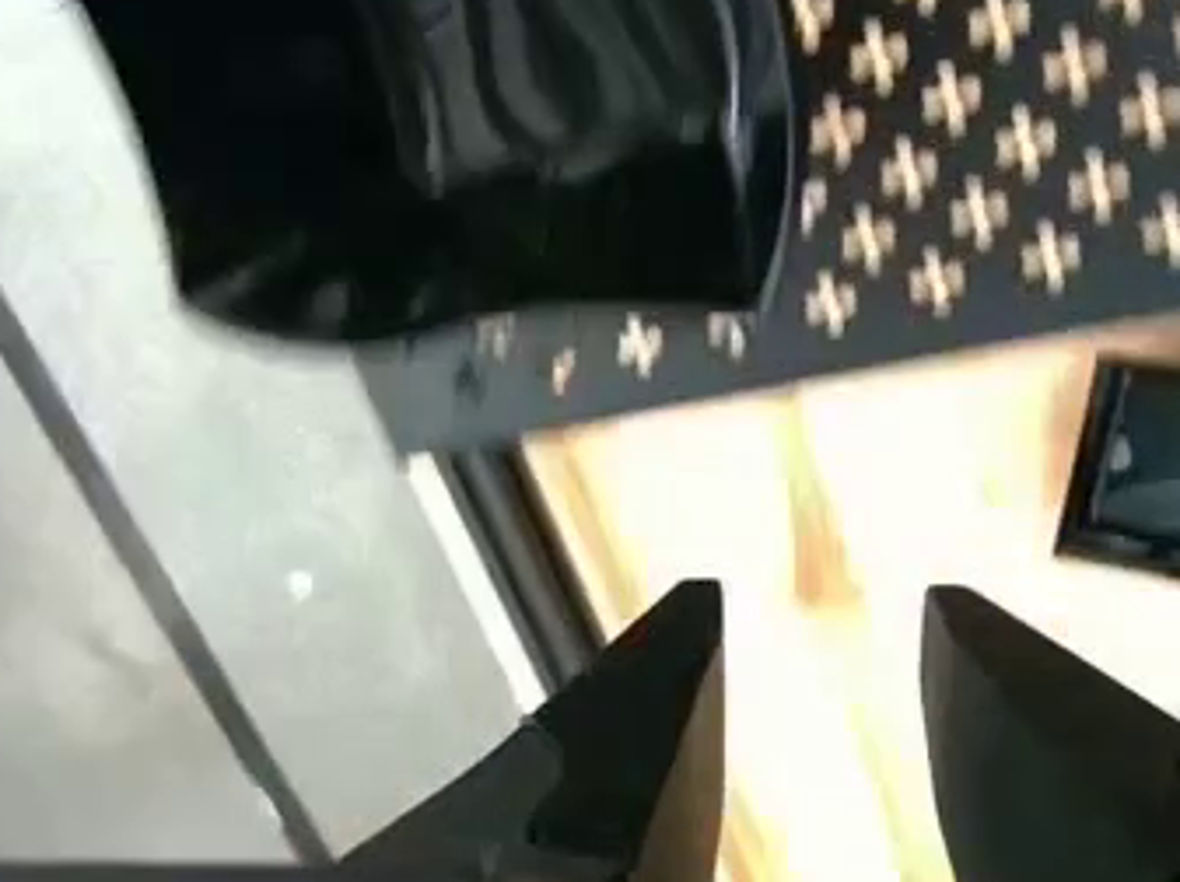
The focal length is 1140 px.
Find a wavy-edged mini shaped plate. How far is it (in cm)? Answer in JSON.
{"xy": [491, 54], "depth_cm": 16.8}
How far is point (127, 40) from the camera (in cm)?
14.9
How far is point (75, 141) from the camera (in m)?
1.376
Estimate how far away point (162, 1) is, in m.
0.152
